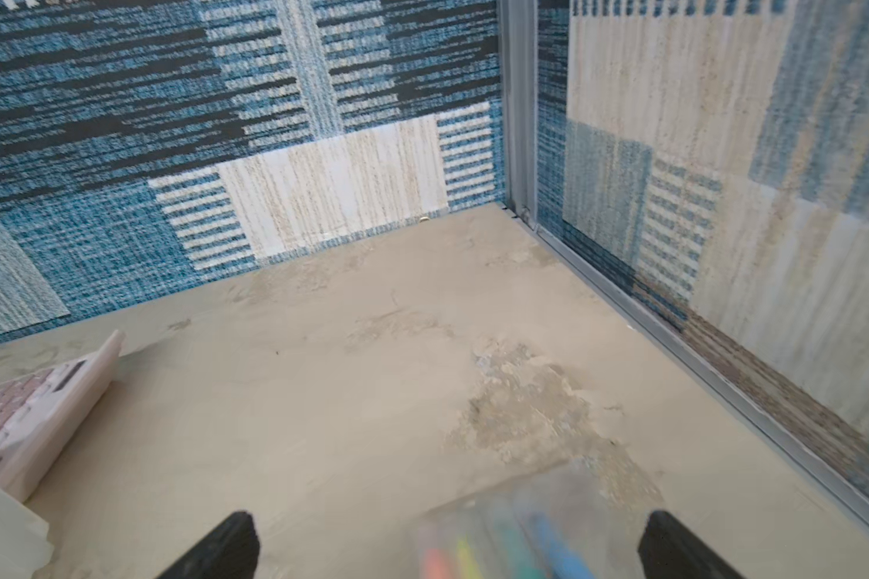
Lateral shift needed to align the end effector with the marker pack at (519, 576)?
right: 3.2 cm

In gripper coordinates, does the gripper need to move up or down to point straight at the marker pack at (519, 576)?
down

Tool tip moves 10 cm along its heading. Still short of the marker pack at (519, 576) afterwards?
no

